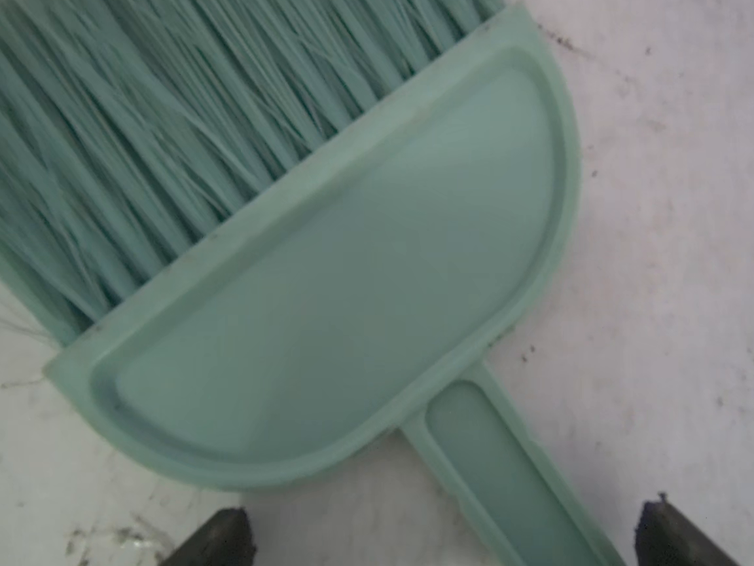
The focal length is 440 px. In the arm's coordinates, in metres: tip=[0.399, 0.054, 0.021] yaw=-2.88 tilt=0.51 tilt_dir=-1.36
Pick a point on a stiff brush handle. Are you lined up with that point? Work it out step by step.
Stiff brush handle: at (506, 489)
Spot straight below the gripper: (434, 513)
Gap right in the picture ≈ 0.016 m
Gap up in the picture ≈ 0.006 m
Picture right, in the arm's axes = (cos(yaw), sin(yaw)) = (cos(-2.88), sin(-2.88)) = (-0.966, -0.259)
Picture up, in the arm's axes = (-sin(yaw), cos(yaw)) = (0.259, -0.966)
Move = gap right × picture right + gap up × picture up = 0.016 × (-0.966, -0.259) + 0.006 × (0.259, -0.966) = (-0.014, -0.010) m
Goal = tip + move = (0.399, 0.054) + (-0.014, -0.010) = (0.385, 0.044) m
Distance to move = √((-0.014)² + (-0.010)²) = 0.017 m
Lined up (within 0.02 m)? 0.017 < 0.02, so yes
